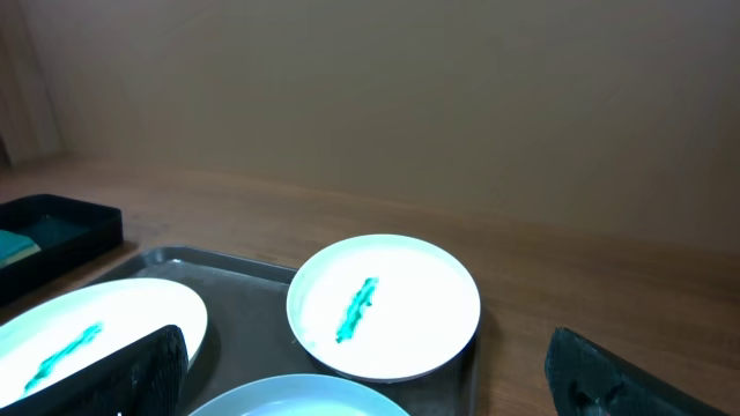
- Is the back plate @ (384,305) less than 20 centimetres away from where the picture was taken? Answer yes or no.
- no
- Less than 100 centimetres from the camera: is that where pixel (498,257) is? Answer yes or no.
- yes
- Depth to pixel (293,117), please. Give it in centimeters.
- It's about 66.4 centimetres away.
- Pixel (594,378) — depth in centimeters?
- I'd say 7.6 centimetres.
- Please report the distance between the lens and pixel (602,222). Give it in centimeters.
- About 56.2 centimetres.
